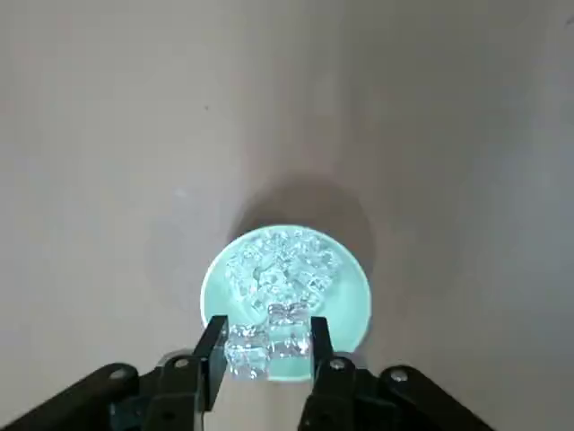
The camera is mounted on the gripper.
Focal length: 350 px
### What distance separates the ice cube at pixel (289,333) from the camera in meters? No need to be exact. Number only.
0.15

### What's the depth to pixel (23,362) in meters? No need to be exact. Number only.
0.35

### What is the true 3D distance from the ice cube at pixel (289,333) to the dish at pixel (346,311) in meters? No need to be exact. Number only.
0.16

